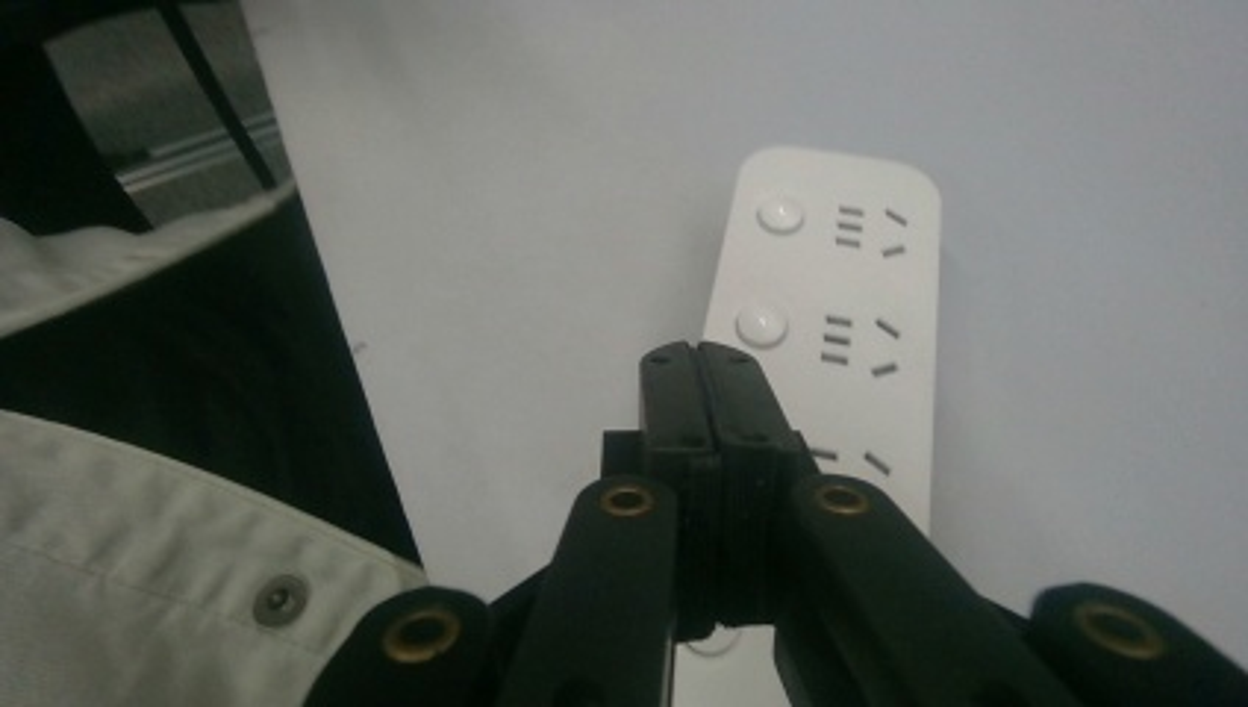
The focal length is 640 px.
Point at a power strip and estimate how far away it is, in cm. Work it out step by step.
Position in the image: (828, 257)
Endpoints: (704, 333), (934, 343)
Span in the image = √((934 − 704)² + (343 − 333)²) = 230 px
True span ≈ 6.6 cm
Distance = focal length × true span ÷ span in the image = 640 × 6.6 ÷ 230 = 18.4 cm
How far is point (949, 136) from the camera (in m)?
0.264
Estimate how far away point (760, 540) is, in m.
0.078
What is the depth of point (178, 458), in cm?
22.9
